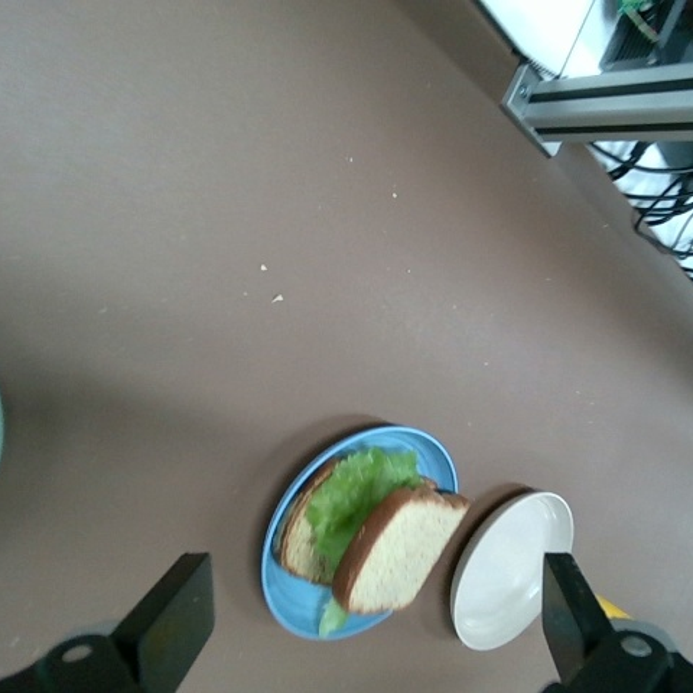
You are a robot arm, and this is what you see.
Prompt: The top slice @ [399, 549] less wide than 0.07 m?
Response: No.

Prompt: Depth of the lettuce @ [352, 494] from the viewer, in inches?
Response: 18.2 in.

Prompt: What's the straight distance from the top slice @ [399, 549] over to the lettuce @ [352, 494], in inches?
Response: 2.3 in.

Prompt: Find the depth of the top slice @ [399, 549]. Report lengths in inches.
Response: 18.2 in.

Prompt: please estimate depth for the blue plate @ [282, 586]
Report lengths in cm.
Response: 46.4 cm.

